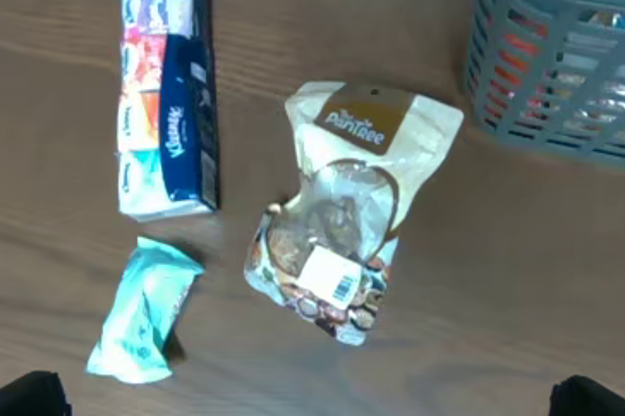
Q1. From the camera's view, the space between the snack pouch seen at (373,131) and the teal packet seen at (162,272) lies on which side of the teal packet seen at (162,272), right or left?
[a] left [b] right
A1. [b]

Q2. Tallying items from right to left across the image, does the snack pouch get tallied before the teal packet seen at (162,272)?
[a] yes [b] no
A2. [a]

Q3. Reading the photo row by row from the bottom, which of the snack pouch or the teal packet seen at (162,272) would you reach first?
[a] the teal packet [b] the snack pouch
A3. [a]

